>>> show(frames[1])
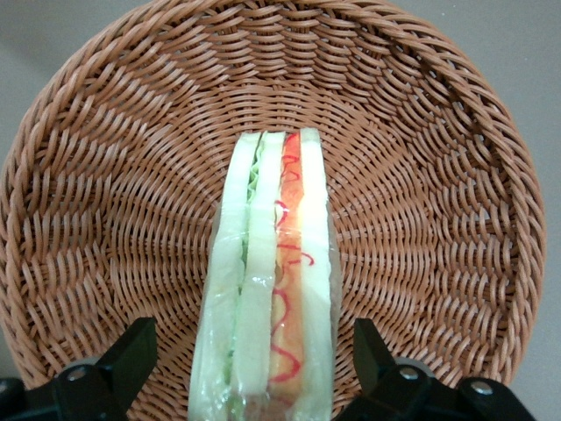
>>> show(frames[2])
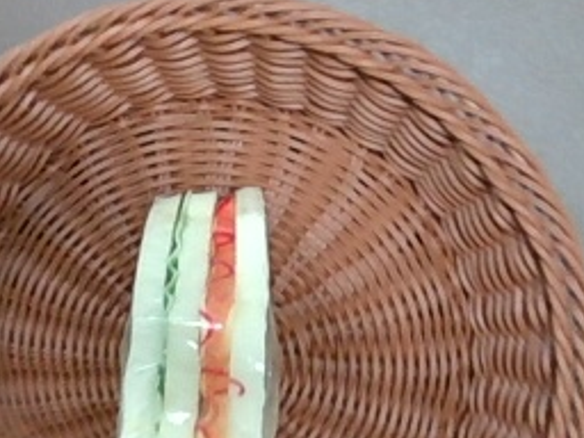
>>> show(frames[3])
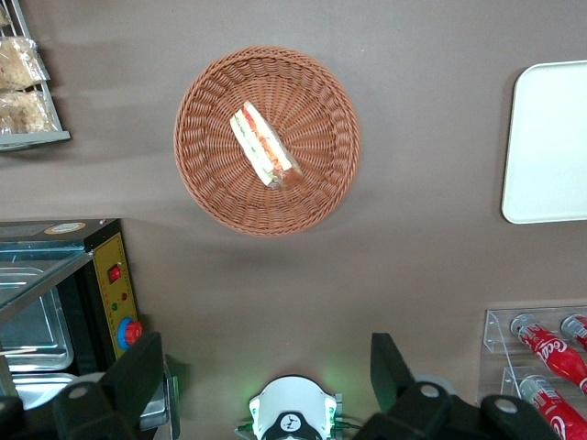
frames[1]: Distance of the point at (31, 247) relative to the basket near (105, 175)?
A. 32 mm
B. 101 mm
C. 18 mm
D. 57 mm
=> D. 57 mm
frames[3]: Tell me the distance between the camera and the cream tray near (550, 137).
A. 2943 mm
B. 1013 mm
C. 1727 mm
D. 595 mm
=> D. 595 mm
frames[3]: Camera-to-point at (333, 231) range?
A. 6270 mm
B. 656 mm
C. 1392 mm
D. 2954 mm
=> B. 656 mm
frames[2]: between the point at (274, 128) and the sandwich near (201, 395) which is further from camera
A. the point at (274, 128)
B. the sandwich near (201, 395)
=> A. the point at (274, 128)
